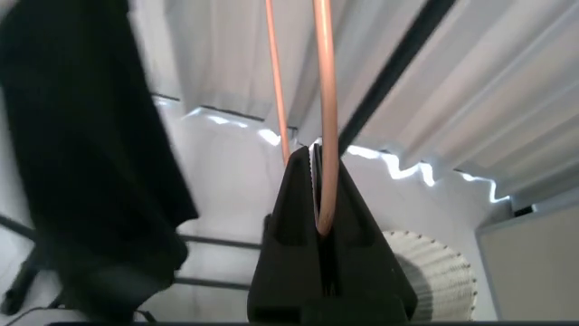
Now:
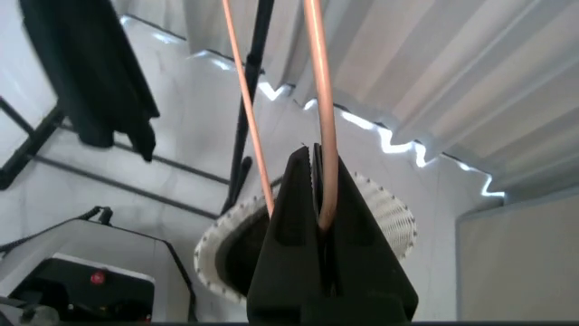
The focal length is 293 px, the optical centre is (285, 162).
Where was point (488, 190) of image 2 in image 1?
[496, 197]
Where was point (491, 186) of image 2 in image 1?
[498, 193]
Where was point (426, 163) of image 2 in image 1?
[435, 182]
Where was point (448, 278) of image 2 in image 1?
[482, 293]
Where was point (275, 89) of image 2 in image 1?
[278, 133]
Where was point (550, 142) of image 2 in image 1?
[548, 146]
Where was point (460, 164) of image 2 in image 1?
[463, 175]
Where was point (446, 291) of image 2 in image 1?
[484, 307]
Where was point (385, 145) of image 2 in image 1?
[394, 171]
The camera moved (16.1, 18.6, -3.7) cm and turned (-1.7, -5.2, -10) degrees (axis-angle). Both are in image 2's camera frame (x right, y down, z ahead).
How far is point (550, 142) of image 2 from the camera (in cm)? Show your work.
In image 1: (548, 146)
Lens distortion: too large to triangulate
Depth ≈ 118.6 cm
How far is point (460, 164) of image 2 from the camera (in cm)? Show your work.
In image 1: (463, 175)
Lens distortion: small
Corrected for the turn = (463, 175) rotated by (1.7, 5.2, 10) degrees = (496, 202)
Disparity in y = 202 - 164 = 38 px
Pixels from centre = 202 - 162 = 40 px
Depth = (focal length * move down - pixels from centre * move ahead) / disparity = (293 * 18.6 - 40 * (-3.7)) / 38 = (5449.8 - (-148)) / 38 = 5597.8 / 38 = 147.3 cm
